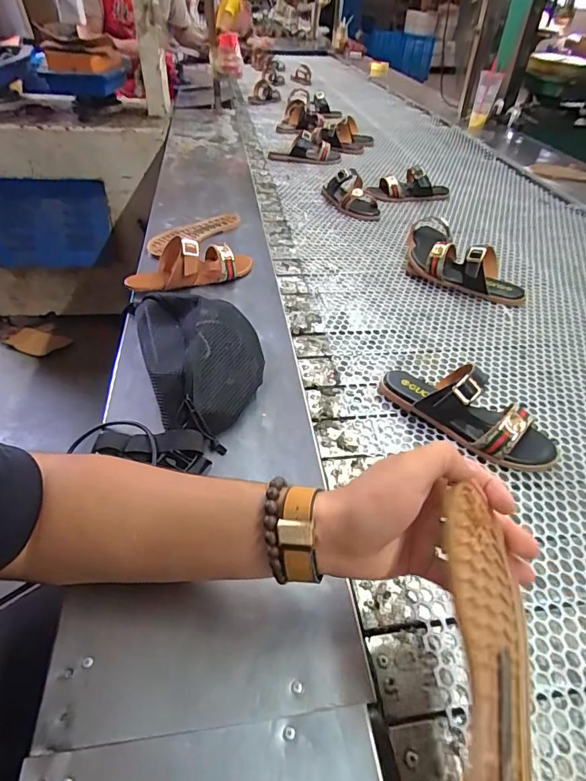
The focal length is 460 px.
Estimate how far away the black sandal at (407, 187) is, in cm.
123.8
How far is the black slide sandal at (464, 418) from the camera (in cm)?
57.3
